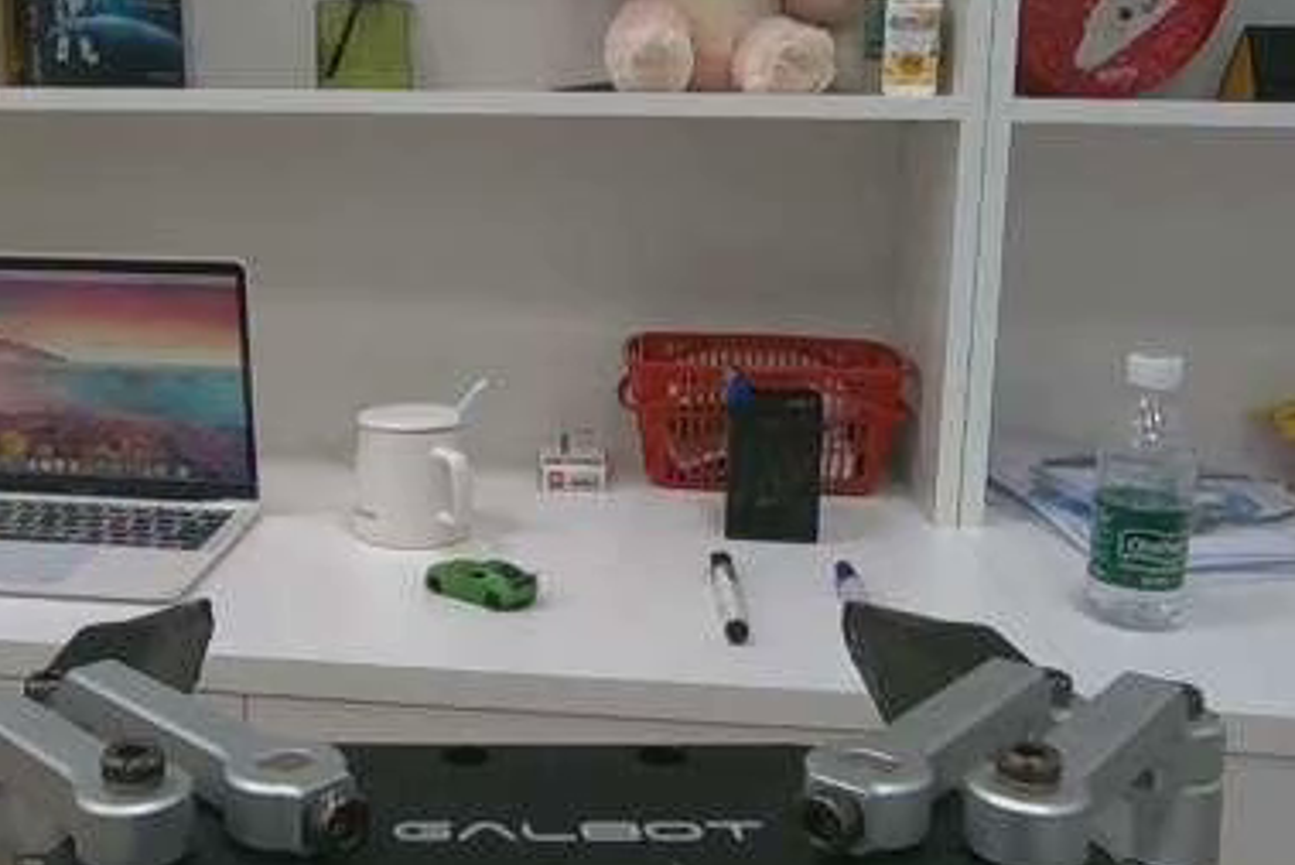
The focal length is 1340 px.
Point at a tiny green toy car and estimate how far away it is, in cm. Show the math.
Position in the image: (500, 586)
Edge pixels: (427, 579), (533, 589)
Span in the image = sqrt((533 - 427)**2 + (589 - 579)**2) = 106 px
Physical span ~ 7.5 cm
Depth = focal length * physical span / span in the image = 1340 * 7.5 / 106 = 94.8 cm
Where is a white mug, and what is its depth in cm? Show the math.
Position in the image: (418, 480)
Edge pixels: (411, 405), (411, 548)
Span in the image = 548 - 405 = 143 px
Physical span ~ 10.8 cm
Depth = focal length * physical span / span in the image = 1340 * 10.8 / 143 = 101.2 cm
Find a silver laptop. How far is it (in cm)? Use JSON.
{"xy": [76, 388], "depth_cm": 107.9}
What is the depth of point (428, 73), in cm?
124.2
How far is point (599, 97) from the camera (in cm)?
106.5
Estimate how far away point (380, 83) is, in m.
1.29
